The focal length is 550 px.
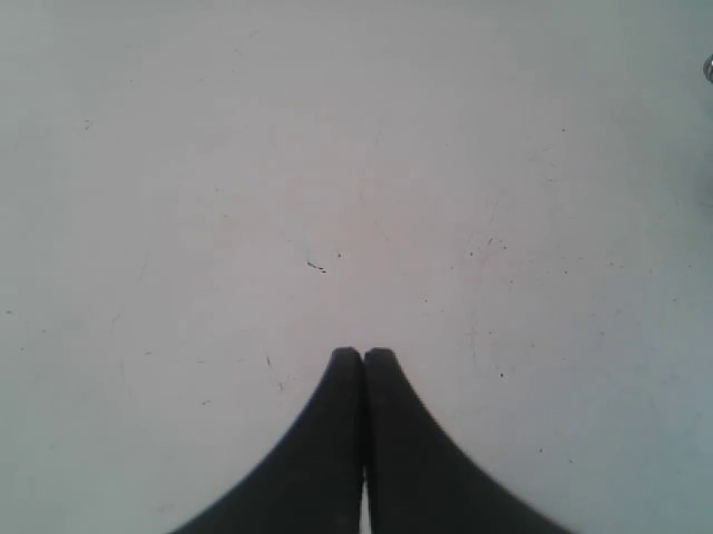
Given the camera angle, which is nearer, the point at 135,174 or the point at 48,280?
the point at 48,280

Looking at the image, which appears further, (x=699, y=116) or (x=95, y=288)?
(x=699, y=116)

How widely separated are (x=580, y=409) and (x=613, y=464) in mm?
25

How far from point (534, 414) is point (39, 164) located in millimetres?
377

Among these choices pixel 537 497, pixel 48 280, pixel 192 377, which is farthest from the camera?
pixel 48 280

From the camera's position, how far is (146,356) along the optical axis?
289 mm

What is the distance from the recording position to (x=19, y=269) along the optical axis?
33.1 centimetres

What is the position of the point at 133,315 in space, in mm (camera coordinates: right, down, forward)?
(-123, 41, 306)

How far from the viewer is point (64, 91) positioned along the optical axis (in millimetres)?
495

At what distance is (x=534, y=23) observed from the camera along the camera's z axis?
589 mm

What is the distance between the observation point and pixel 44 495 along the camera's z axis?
0.245 meters

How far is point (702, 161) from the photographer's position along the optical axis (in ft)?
1.291

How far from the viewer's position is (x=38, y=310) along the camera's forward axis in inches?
12.22

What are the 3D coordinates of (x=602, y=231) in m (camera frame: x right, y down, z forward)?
(0.154, -0.007, 0.344)

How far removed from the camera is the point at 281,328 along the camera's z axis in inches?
11.68

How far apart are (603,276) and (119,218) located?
302 millimetres

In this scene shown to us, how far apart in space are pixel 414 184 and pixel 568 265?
0.388 feet

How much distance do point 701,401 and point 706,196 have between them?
16.1 cm

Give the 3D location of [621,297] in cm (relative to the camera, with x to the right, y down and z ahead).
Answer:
(14.6, 3.0, 30.2)

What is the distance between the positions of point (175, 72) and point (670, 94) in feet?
1.448

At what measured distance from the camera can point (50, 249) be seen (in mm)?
343

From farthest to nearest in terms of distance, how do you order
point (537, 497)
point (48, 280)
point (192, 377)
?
point (48, 280) → point (192, 377) → point (537, 497)

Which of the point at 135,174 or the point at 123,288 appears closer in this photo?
the point at 123,288
